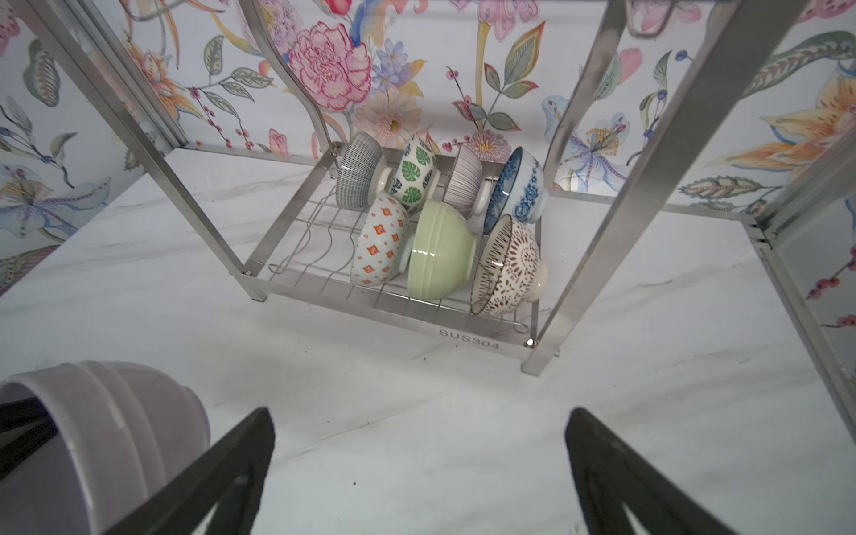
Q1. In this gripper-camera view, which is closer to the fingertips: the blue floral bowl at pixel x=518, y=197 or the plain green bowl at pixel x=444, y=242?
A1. The plain green bowl.

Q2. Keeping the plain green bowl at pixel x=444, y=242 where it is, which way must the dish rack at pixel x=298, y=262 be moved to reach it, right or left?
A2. Right.

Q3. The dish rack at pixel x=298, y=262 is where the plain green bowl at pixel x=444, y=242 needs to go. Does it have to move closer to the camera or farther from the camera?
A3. Farther.

